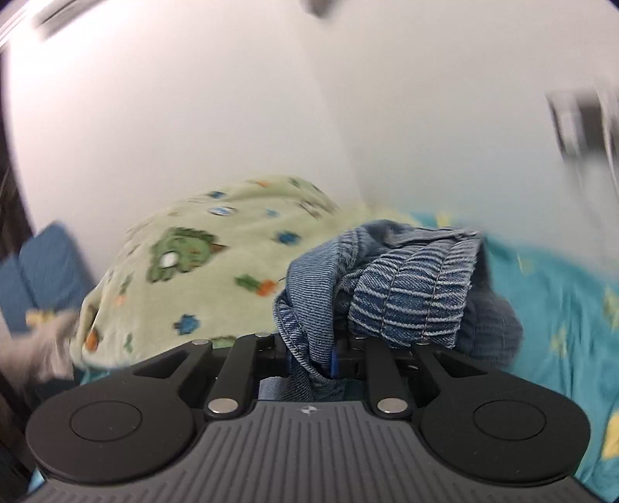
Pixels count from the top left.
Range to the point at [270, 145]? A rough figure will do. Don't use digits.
one hundred eleven centimetres

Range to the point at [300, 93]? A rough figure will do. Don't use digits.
one hundred eight centimetres

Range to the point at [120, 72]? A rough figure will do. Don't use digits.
eighty-nine centimetres

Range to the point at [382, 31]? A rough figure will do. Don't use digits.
fifty-four centimetres

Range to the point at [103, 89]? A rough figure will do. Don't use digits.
eighty-eight centimetres

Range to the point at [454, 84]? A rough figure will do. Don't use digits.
forty-five centimetres

